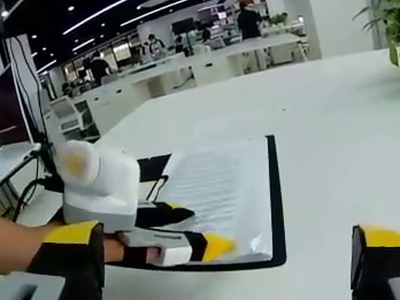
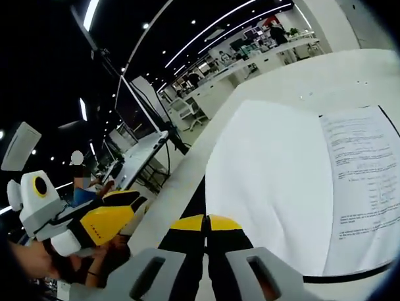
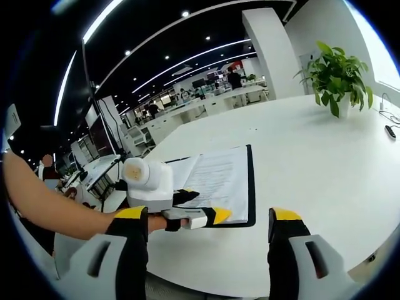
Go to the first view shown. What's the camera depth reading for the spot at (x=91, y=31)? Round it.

It's roughly 5.03 m from the lens.

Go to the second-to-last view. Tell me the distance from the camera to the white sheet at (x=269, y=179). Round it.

Roughly 0.21 m from the viewpoint.

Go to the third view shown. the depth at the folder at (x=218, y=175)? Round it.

The camera is 0.37 m from the folder at (x=218, y=175).

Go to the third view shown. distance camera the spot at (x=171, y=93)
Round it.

Approximately 5.48 m.

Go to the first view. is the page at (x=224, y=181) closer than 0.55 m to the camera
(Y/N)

Y

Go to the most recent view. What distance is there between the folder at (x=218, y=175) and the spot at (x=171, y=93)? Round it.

6.04 m

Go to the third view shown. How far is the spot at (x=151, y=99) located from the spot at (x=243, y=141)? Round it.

Best guess: 6.08 m.

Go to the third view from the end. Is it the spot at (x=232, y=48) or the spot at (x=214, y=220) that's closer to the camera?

The spot at (x=214, y=220) sits closer.

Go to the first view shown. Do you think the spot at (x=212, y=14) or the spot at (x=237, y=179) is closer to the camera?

The spot at (x=237, y=179) is closest.

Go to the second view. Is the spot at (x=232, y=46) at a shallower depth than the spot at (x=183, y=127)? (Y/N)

N

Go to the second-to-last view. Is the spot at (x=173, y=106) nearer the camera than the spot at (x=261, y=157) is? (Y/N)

N

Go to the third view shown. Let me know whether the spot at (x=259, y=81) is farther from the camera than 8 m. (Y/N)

N

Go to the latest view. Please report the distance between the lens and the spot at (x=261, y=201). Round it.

The spot at (x=261, y=201) sits about 0.25 m away.

